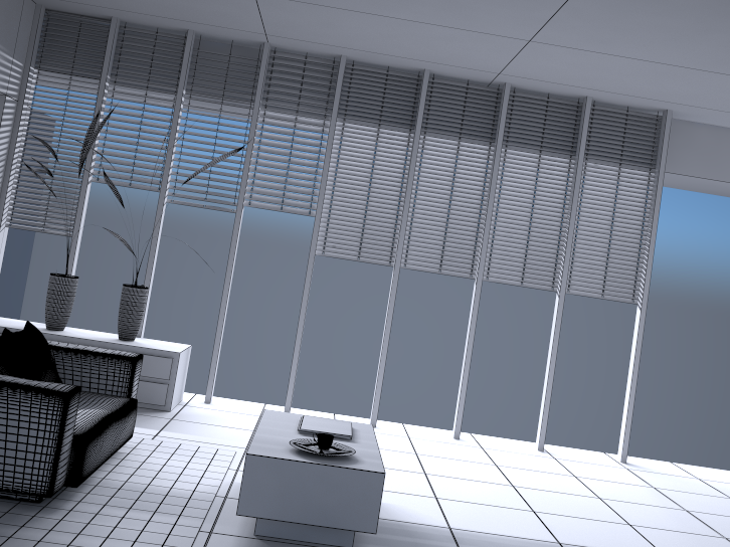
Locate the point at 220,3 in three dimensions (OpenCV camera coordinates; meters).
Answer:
(-1.06, -1.98, 6.41)

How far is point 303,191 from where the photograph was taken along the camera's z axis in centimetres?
757

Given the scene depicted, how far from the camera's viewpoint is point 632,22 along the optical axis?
535 cm

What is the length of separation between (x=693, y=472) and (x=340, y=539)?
14.7 feet

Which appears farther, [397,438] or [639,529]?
[397,438]

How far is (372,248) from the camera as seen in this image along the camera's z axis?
7591 mm

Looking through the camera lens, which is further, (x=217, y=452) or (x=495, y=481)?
(x=495, y=481)

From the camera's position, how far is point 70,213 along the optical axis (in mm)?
7483

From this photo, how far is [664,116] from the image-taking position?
25.0 feet

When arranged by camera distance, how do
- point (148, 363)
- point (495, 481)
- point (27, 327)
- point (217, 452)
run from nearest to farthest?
point (27, 327)
point (217, 452)
point (495, 481)
point (148, 363)

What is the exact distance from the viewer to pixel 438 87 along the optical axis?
7623mm

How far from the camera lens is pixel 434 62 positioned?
7200 millimetres

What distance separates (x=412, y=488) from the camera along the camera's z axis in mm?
5627

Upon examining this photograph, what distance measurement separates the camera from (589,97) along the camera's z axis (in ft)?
24.7

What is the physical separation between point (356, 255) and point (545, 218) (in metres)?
1.67

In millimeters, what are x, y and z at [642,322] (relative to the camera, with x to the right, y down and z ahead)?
(2372, 414, 7584)

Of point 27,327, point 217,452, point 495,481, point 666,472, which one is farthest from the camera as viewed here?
point 666,472

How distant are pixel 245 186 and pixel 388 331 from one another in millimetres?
1705

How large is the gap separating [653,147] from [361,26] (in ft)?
9.68

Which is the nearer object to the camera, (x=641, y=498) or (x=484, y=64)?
(x=641, y=498)

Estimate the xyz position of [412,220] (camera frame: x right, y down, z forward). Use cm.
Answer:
(41, -46, 761)

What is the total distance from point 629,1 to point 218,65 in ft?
13.0

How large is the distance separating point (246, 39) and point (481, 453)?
391cm
